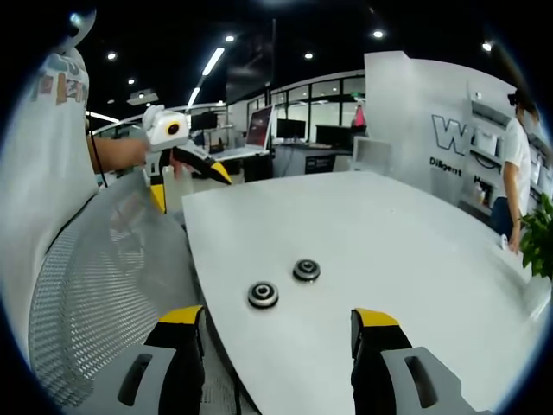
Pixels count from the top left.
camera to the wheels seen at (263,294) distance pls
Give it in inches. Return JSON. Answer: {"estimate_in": 9.1}
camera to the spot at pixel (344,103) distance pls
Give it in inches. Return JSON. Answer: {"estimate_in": 115.1}
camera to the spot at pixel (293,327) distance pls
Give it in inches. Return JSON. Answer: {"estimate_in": 8.1}
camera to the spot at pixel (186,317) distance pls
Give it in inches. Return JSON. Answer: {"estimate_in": 3.3}
